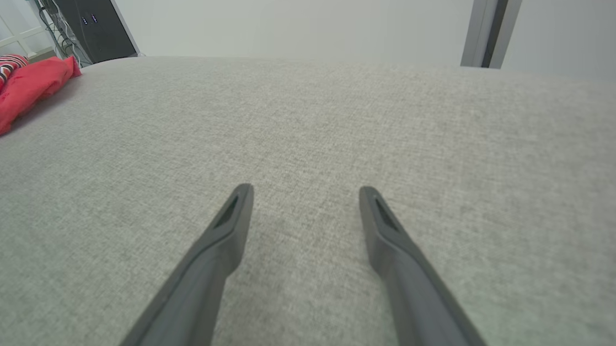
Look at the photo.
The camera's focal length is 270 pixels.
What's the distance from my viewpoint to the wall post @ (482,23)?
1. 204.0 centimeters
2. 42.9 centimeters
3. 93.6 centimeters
2.
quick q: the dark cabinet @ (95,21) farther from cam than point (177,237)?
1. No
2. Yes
2.
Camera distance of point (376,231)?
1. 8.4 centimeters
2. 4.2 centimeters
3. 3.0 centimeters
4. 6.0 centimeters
1.
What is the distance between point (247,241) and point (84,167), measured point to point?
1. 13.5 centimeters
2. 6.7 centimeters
1.
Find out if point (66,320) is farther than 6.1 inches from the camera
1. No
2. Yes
1.
